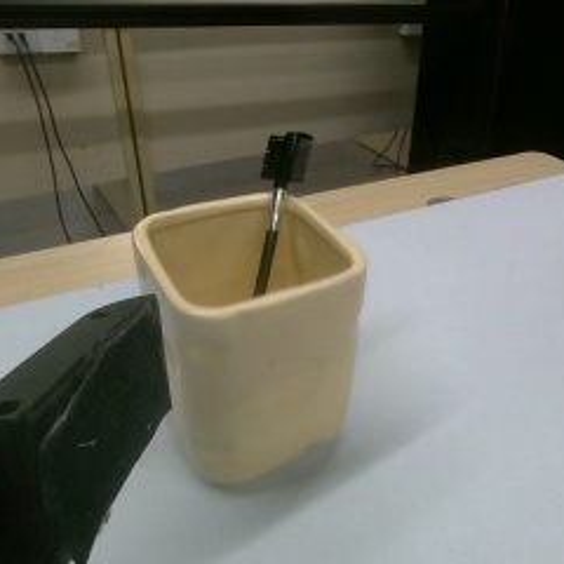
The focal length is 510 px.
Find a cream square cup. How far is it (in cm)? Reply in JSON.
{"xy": [252, 353], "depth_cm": 19.2}
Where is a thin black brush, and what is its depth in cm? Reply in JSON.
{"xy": [278, 200], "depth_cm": 24.7}
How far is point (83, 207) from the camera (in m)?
1.455
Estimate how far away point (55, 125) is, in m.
1.211
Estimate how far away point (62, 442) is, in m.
0.062
